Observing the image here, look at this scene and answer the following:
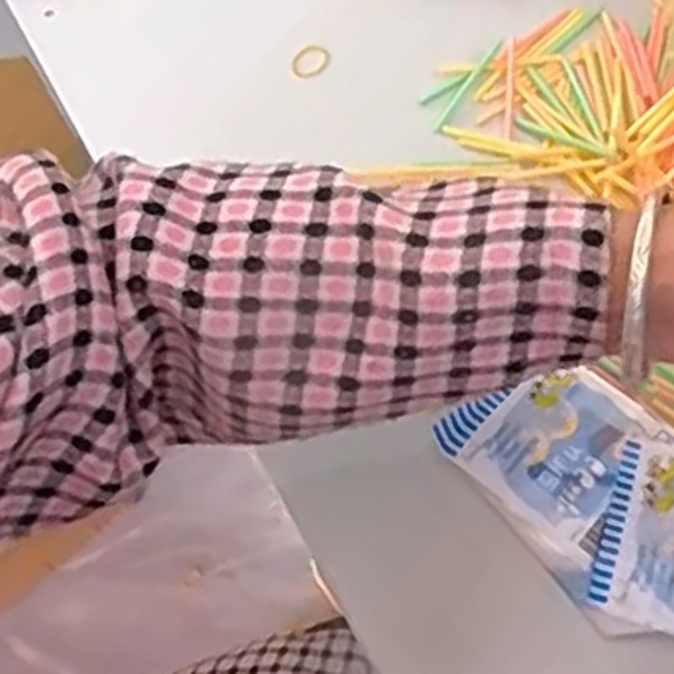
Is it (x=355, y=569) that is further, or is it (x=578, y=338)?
(x=355, y=569)

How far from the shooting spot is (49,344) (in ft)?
0.950

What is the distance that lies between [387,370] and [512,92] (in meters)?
0.239

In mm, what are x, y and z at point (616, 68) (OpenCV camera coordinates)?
(142, -136, 478)

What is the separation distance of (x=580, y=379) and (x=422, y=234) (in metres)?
0.140

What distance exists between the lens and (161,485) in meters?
1.102

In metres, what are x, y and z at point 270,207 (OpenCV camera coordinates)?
(-0.021, -0.041, 0.311)

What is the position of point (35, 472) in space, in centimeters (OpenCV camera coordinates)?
(-9.4, 4.2, 32.8)

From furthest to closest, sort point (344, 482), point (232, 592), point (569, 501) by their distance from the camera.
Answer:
point (232, 592) > point (344, 482) > point (569, 501)

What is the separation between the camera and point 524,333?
0.294 metres

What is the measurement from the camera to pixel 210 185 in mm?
324

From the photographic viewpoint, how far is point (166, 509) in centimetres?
109.2

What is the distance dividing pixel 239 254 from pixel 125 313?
0.039m

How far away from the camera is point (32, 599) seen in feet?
3.499

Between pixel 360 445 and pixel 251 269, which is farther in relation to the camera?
pixel 360 445

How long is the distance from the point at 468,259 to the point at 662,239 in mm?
56

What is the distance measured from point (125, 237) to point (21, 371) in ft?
0.164

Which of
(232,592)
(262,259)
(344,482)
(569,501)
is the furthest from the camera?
(232,592)

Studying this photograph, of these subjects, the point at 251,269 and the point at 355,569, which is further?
the point at 355,569

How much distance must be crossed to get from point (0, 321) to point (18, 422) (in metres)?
0.029

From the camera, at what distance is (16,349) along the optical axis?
287 millimetres

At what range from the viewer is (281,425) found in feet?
1.088

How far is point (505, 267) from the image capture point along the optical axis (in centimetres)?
28.2
